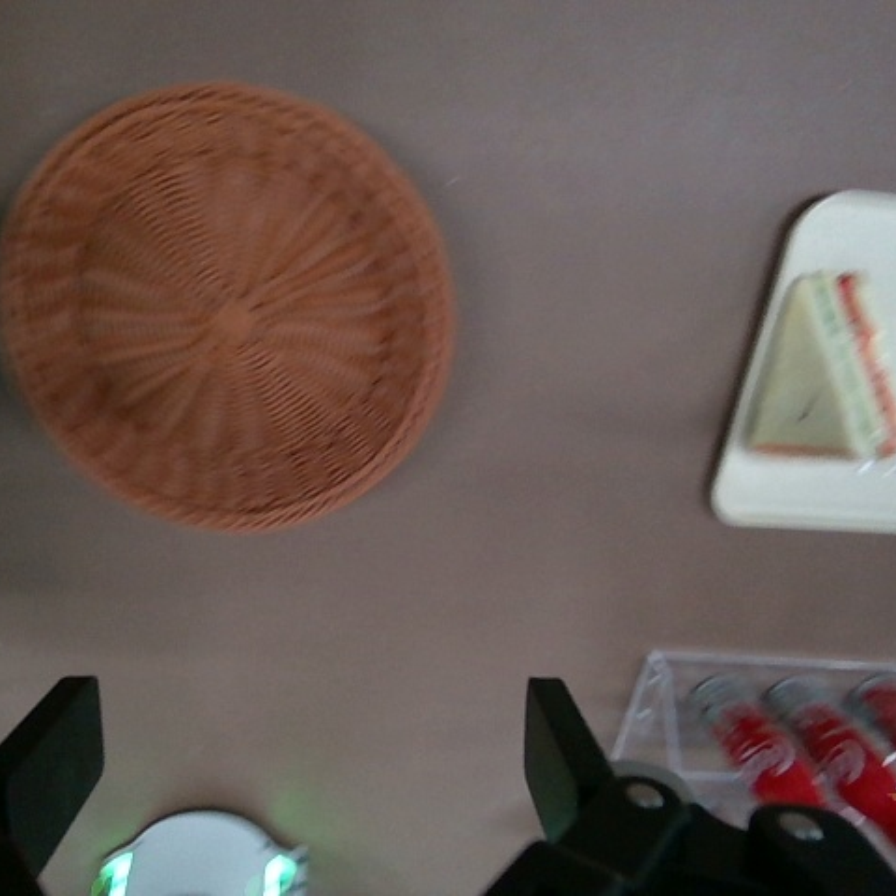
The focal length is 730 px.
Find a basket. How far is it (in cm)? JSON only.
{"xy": [224, 299], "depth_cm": 50.8}
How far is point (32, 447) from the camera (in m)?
0.555
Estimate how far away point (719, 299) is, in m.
0.542
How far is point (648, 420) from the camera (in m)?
0.578
